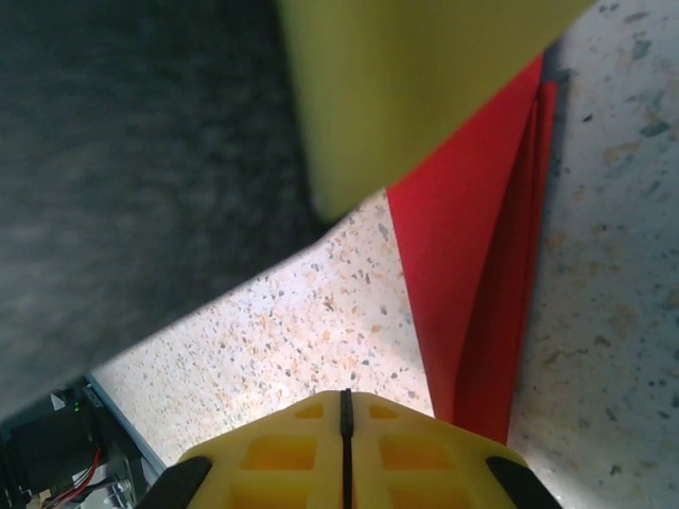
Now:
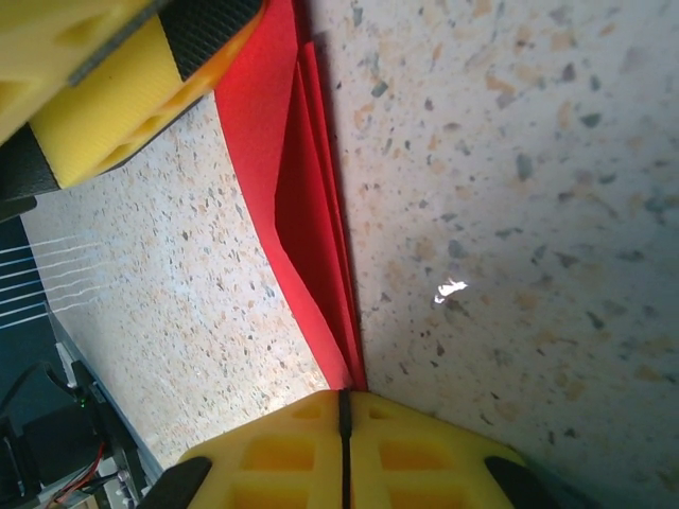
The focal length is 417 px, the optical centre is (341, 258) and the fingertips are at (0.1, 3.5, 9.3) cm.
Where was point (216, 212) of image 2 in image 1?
[345, 229]
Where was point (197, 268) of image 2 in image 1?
[295, 284]
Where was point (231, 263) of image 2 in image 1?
[355, 284]
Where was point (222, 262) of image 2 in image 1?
[339, 281]
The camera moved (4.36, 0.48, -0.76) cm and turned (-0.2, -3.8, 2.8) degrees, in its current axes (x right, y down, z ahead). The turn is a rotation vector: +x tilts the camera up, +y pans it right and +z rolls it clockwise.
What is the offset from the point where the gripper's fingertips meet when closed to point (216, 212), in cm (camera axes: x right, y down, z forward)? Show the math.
Same point in image 1: (345, 229)
Lens distortion: small
With the camera's turn undone = (345, 229) rotated by (0.2, 3.8, -2.8) degrees = (371, 227)
Parallax in x = 371 − 216 = 155 px
Pixels from centre = 371 − 341 = 30 px
Depth = (focal length × move right − pixels from centre × move ahead) / parallax = (417 × 4.36 − 30 × (-0.76)) / 155 = (1818.12 − (-22.8)) / 155 = 1840.92 / 155 = 11.9 cm
Right of the camera = (x − centre x) × depth / focal length = (216 − 341) × 11.9 / 417 = -3.6 cm
Down from the camera = (y − centre y) × depth / focal length = (212 − 258) × 11.9 / 417 = -1.3 cm
From the fingertips = (right, down, depth) − fingertips = (-3.6, -1.3, 11.9) − (0.1, 3.5, 9.3) = (-3.7, -4.8, 2.6) cm
If I closed now, would that point be between the fingertips? no
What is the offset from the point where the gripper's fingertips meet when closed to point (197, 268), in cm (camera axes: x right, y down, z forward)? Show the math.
Same point in image 1: (295, 284)
Lens distortion: small
With the camera's turn undone = (295, 284) rotated by (0.2, 3.8, -2.8) degrees = (324, 284)
Parallax in x = 324 − 197 = 127 px
Pixels from centre = 324 − 341 = -17 px
Depth = (focal length × move right − pixels from centre × move ahead) / parallax = (417 × 4.36 − (-17) × (-0.76)) / 127 = (1818.12 − 12.92) / 127 = 1805.2 / 127 = 14.2 cm
Right of the camera = (x − centre x) × depth / focal length = (197 − 341) × 14.2 / 417 = -4.9 cm
Down from the camera = (y − centre y) × depth / focal length = (268 − 258) × 14.2 / 417 = 0.3 cm
From the fingertips = (right, down, depth) − fingertips = (-4.9, 0.3, 14.2) − (0.1, 3.5, 9.3) = (-5.0, -3.2, 4.9) cm
If I closed now, would that point be between the fingertips? no
